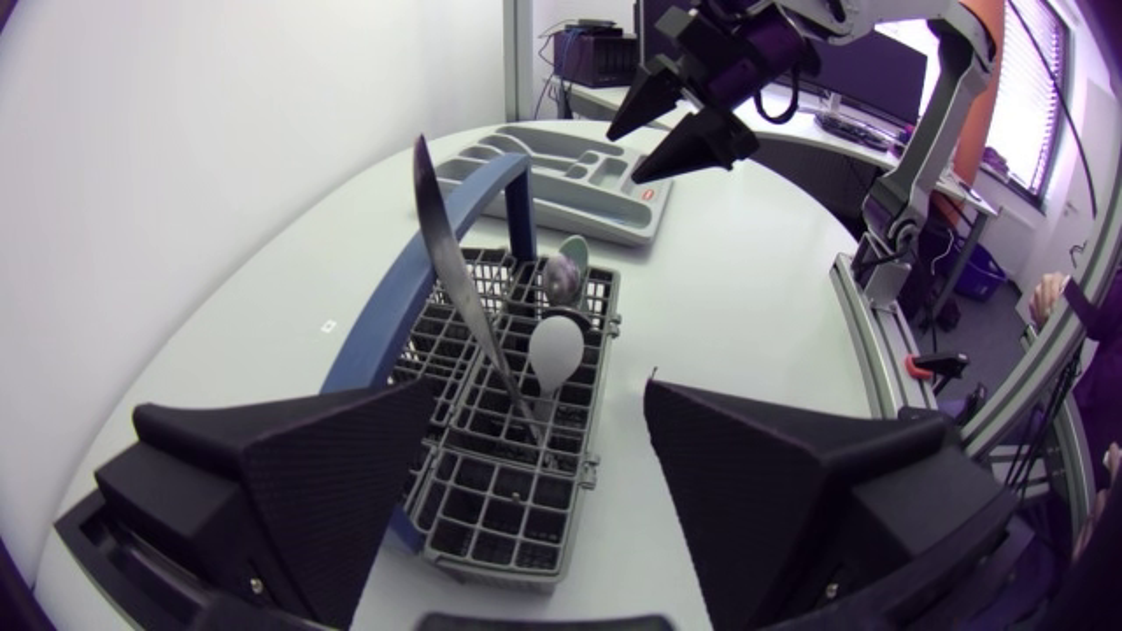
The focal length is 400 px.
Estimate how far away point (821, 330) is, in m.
0.400
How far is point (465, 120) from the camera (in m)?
1.157
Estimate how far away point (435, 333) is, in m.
0.251
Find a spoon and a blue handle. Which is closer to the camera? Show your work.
Spoon: pixel (558, 339), depth ~ 19.5 cm
Blue handle: pixel (379, 333), depth ~ 11.7 cm
Compare the depths: 11.7 < 19.5
Closer to the camera: blue handle
